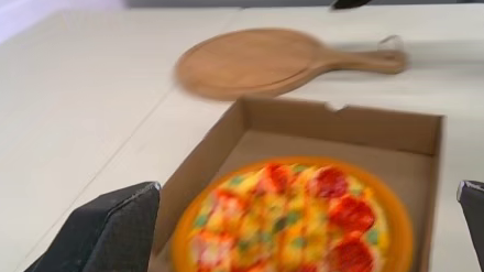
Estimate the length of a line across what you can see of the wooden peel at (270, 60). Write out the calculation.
Real span ≈ 23.7 cm
Edges: (176, 71), (363, 51)
Apparent span = √((363 − 176)² + (71 − 51)²) = 188 px
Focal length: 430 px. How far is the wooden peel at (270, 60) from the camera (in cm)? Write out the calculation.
Distance from the camera = focal length × real span ÷ apparent span = 430 × 23.7 ÷ 188 = 54.2 cm
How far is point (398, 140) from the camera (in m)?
0.38
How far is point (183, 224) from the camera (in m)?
0.31
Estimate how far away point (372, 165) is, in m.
0.38
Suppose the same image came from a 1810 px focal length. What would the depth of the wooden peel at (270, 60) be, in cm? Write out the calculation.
Distance from the camera = focal length × real span ÷ apparent span = 1810 × 23.7 ÷ 188 = 228.2 cm
